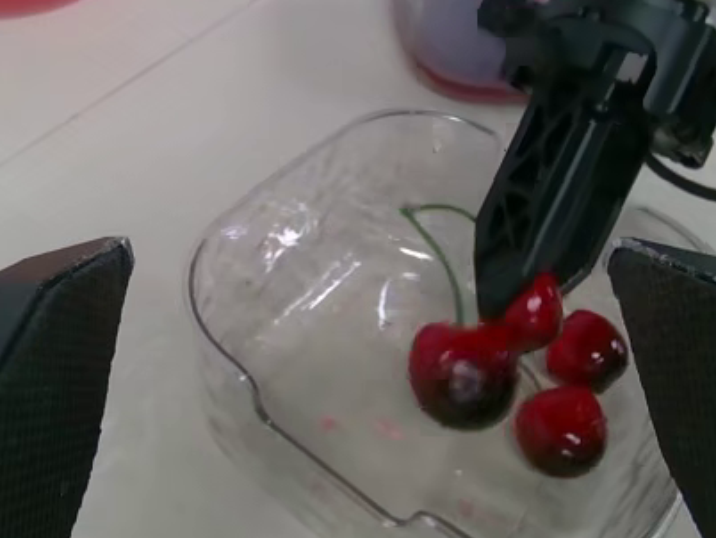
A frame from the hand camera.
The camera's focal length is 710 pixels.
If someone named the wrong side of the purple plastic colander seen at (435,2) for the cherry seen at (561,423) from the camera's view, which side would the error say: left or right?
left
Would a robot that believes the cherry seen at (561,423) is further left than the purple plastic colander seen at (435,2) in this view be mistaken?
yes
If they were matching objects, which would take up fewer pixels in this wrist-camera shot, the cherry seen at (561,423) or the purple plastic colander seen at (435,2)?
the purple plastic colander
